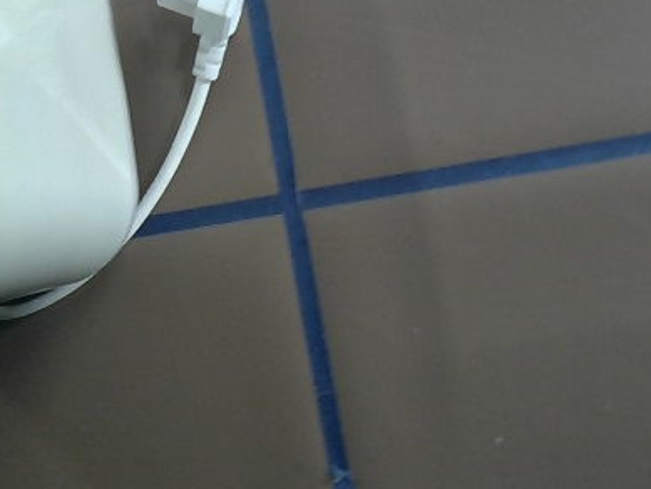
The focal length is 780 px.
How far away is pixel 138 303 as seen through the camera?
38.4 cm

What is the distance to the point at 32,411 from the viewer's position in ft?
1.29

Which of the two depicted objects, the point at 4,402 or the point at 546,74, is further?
the point at 4,402

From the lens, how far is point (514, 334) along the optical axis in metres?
0.36

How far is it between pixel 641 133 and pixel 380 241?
5.06 inches

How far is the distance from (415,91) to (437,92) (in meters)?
0.01

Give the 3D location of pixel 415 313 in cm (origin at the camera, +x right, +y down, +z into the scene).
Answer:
(4.3, 3.3, 36.6)

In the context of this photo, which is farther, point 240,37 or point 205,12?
point 240,37

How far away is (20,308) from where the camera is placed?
38.9cm

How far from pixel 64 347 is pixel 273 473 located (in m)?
0.12

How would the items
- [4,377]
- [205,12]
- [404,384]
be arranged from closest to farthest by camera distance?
[205,12] → [404,384] → [4,377]

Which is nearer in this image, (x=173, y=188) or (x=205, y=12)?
(x=205, y=12)

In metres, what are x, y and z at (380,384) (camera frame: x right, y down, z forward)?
(0.026, 0.066, 0.370)

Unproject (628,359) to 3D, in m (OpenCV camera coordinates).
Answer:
(0.139, 0.053, 0.353)

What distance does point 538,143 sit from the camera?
13.95 inches

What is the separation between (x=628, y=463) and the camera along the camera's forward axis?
1.165ft

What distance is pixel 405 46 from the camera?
360mm

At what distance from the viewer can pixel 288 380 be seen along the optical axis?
37.6 centimetres

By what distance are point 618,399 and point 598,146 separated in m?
0.12

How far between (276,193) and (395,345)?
3.61 inches

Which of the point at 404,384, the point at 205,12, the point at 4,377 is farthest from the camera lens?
the point at 4,377

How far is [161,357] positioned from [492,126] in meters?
0.19

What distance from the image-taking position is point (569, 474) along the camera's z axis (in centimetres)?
35.9
